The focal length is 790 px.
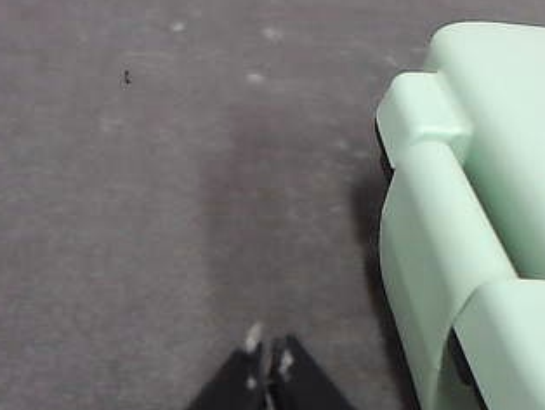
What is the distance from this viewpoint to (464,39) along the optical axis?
325 millimetres

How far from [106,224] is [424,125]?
141 mm

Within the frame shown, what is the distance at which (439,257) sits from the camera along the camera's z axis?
0.236 meters

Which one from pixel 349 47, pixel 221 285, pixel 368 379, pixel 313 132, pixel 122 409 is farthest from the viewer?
pixel 349 47

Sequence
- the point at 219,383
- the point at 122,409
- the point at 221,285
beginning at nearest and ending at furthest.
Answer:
the point at 219,383
the point at 122,409
the point at 221,285

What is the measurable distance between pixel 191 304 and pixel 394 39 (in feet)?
1.013

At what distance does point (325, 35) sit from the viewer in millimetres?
532

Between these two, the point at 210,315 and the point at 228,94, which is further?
the point at 228,94

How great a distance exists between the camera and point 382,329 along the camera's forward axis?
0.303 metres

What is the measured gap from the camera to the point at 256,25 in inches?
21.09

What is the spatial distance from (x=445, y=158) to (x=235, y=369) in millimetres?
178

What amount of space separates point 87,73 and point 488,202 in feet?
0.875

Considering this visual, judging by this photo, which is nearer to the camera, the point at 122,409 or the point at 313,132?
the point at 122,409

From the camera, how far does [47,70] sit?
0.442 m

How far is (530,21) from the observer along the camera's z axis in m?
0.601

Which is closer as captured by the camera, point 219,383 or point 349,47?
point 219,383

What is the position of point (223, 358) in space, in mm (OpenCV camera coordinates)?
(-17, 54, 281)

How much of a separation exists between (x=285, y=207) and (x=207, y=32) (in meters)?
0.198

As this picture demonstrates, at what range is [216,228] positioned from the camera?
0.343 meters

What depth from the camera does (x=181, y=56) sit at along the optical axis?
479 millimetres

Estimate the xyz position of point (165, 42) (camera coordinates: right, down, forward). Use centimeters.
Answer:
(-6.7, -10.3, 49.3)

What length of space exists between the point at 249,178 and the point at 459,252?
164 millimetres

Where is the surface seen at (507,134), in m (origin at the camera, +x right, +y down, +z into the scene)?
(0.079, -0.024, 0.264)
